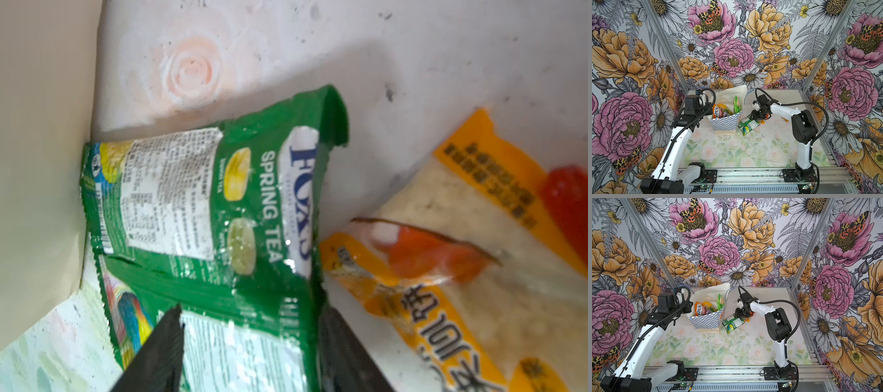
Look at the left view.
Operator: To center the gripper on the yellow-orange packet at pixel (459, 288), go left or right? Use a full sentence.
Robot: The side of the gripper that the yellow-orange packet at pixel (459, 288) is on is the right.
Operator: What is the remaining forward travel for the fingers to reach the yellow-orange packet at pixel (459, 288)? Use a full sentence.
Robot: Looking down the gripper's axis, the fingertips are behind the yellow-orange packet at pixel (459, 288) by 5 millimetres.
